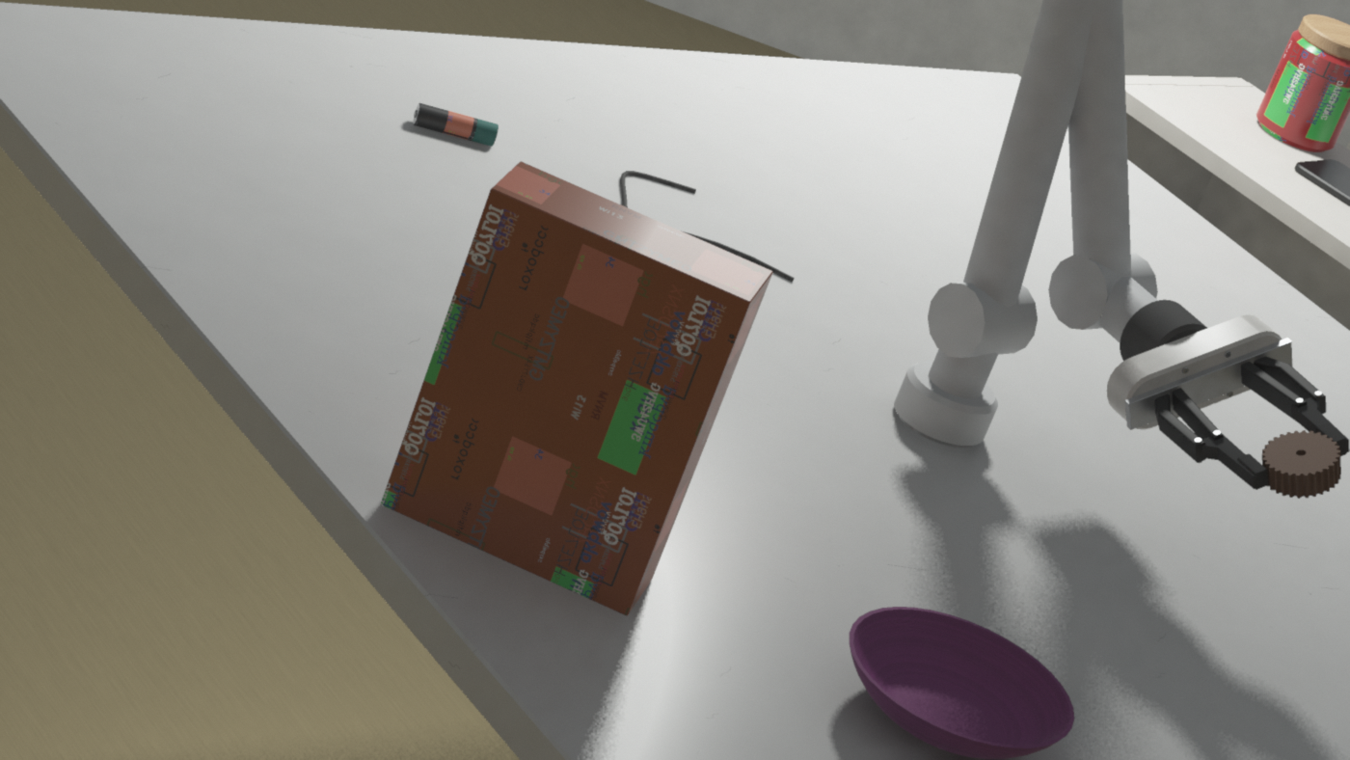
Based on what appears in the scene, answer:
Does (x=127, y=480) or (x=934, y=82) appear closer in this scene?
(x=934, y=82)

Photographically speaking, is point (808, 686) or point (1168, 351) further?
point (1168, 351)

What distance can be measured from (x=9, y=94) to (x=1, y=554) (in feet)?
2.958

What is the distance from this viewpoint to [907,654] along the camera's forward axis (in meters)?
2.136

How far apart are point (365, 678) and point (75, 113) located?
3.153ft

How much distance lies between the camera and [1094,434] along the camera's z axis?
257.4 centimetres

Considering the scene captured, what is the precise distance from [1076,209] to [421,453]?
593 mm

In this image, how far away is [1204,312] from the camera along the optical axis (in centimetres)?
288.5

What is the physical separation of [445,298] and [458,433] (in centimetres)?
34.1

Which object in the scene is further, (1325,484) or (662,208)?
(662,208)

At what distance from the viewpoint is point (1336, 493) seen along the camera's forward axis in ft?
8.639

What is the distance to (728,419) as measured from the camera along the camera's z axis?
93.65 inches

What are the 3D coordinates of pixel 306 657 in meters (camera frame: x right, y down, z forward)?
(-0.357, 0.268, 3.275)

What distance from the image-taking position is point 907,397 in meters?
2.465

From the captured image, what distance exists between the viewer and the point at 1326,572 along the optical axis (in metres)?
2.495

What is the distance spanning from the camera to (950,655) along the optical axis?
2.148 meters

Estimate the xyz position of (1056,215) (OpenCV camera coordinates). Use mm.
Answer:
(335, -144, 2969)
